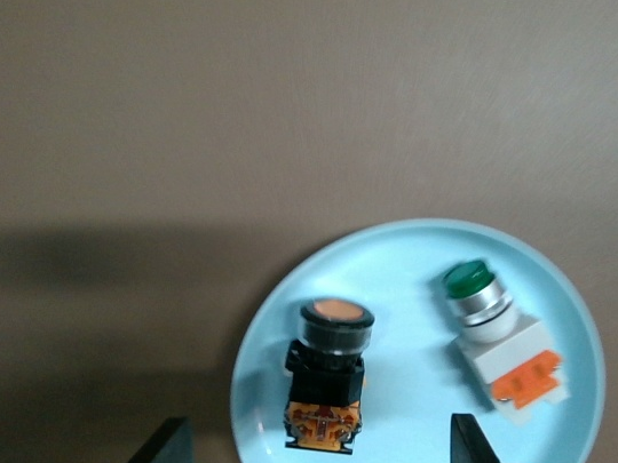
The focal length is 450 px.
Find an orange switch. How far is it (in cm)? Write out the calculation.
Location: (329, 374)
Endpoints: (316, 449), (334, 298)
Span in pixels = sqrt((334 - 316)^2 + (449 - 298)^2) = 152 px
True span ≈ 7.0 cm
Distance from the camera = focal length * true span / span in pixels = 450 * 7.0 / 152 = 20.7 cm
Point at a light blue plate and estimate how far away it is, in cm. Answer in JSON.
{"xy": [405, 265], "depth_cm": 21.7}
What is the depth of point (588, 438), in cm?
22.7
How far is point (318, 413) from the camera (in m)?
0.201
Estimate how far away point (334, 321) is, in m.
0.196
